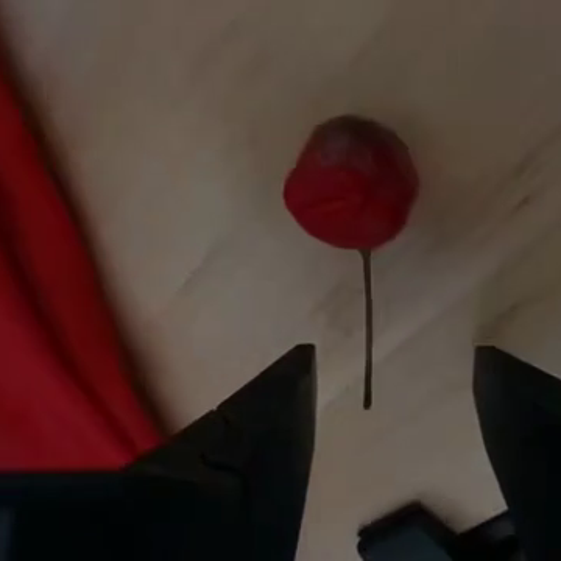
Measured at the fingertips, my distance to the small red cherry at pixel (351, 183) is 46 millimeters.
